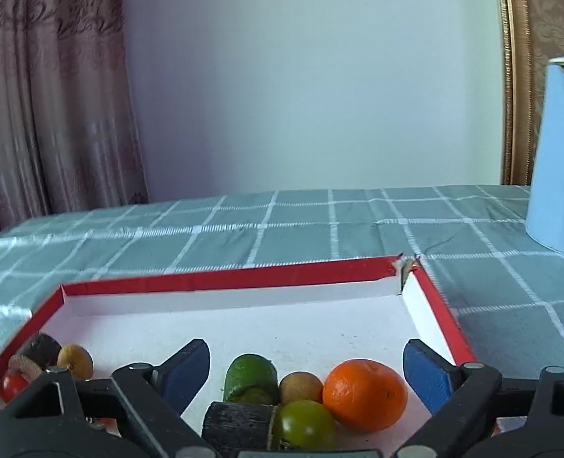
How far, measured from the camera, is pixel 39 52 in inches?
33.10

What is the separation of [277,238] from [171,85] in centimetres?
98.7

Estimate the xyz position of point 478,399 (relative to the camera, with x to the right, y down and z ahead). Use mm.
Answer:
(43, 37, 68)

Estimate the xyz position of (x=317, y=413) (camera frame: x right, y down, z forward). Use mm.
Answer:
(16, 88, 165)

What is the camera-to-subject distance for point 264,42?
1058 millimetres

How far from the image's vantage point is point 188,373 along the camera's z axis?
0.358 feet

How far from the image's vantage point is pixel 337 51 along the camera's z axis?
3.278ft

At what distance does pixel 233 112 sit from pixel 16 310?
96.5 cm

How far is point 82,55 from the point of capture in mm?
1050

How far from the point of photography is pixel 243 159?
1.22 m

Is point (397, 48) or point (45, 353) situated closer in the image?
point (45, 353)

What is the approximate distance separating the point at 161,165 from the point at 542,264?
4.153 ft

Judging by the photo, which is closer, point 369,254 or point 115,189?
point 369,254

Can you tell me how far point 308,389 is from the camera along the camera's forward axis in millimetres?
190

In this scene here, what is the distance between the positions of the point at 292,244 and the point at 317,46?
0.81 m

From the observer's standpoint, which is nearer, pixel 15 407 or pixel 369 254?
pixel 15 407

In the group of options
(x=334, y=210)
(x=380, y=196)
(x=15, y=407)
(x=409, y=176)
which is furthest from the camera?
(x=409, y=176)

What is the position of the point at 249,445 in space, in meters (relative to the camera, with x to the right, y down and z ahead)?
(-0.017, 0.099, 0.153)

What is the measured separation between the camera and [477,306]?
278 millimetres

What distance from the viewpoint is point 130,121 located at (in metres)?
1.29

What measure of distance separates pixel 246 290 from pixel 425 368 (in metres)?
0.22

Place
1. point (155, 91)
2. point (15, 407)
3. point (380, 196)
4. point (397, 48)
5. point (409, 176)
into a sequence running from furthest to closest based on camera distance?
point (155, 91) > point (409, 176) > point (397, 48) > point (380, 196) > point (15, 407)

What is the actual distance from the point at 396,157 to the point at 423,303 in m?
0.86
